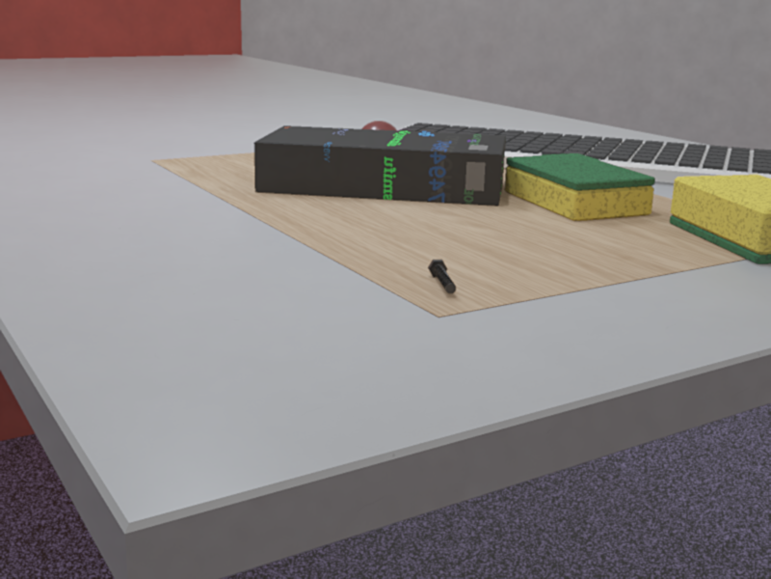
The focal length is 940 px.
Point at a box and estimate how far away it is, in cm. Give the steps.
Location: (381, 165)
Edges: (255, 159), (503, 171)
Size in pixels = sqrt((503 - 255)**2 + (171 - 159)**2) = 248 px
True size ~ 18.4 cm
Distance from the camera = focal length * true size / size in pixels = 940 * 18.4 / 248 = 69.7 cm
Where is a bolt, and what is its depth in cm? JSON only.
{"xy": [441, 275], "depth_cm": 49.2}
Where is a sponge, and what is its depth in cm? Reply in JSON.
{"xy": [726, 212], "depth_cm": 57.6}
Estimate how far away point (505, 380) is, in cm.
38.2
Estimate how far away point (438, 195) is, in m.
0.682
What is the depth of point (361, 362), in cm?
39.7
